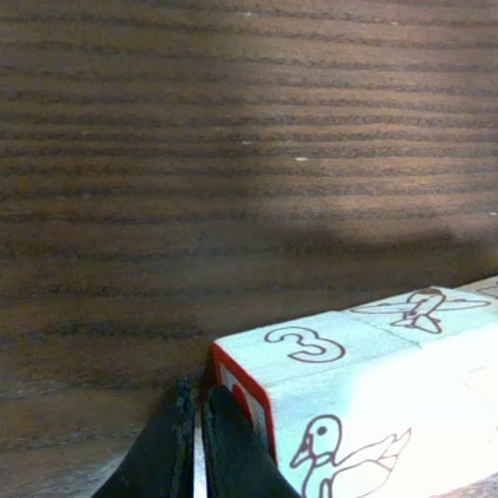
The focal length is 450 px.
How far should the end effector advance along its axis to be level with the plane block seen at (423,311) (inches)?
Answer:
0.5 inches.
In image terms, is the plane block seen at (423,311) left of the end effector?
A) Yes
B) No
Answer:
B
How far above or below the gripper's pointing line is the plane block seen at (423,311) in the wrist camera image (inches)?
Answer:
Up by 0.6 inches.
